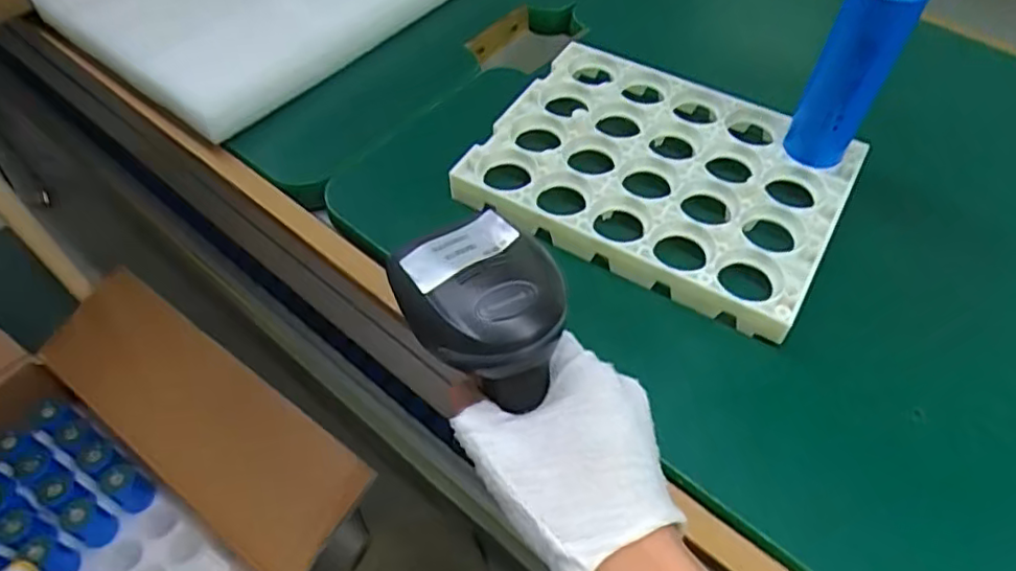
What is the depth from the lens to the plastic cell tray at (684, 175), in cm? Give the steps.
Edge pixels: (507, 107), (828, 245)
Physical size parallel to the image plane ≈ 25.4 cm
Size in the image = √((828 - 507)² + (245 - 107)²) = 349 px
Focal length ≈ 660 px
Distance = focal length · physical size / size in the image = 660 · 25.4 / 349 = 48.0 cm
